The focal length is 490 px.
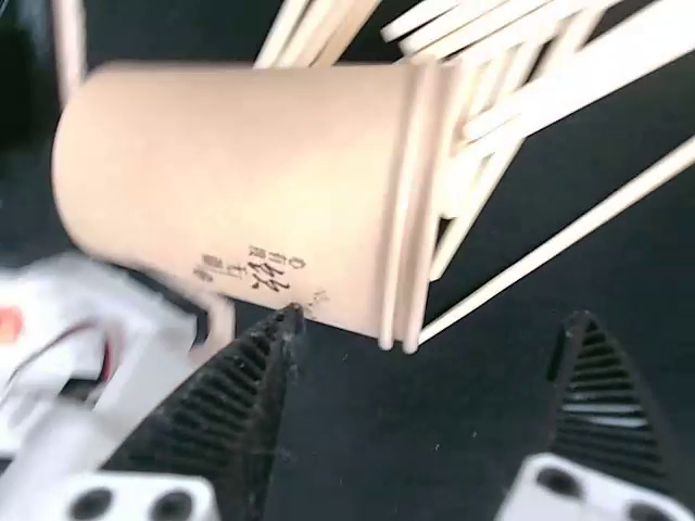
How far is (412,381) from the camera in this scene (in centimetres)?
21.7

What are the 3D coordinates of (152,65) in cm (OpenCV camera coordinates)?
(-6.5, -6.2, 15.6)

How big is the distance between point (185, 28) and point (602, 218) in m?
0.156

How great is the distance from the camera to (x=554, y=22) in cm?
15.0

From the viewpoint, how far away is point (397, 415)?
0.741ft

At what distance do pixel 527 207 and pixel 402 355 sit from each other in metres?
0.080

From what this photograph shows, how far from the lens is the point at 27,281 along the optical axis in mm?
173

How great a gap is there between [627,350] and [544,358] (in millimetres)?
34

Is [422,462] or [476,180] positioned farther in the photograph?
[422,462]

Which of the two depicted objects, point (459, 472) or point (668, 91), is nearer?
point (668, 91)

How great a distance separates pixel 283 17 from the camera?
0.150m

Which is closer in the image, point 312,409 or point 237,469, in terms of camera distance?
point 237,469

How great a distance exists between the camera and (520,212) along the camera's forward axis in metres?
0.179

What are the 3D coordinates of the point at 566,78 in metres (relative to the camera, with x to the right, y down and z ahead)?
(0.067, -0.059, 0.158)

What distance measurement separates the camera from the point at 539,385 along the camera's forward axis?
8.56 inches

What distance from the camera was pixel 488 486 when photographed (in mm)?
248

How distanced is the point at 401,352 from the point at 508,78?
4.51 inches
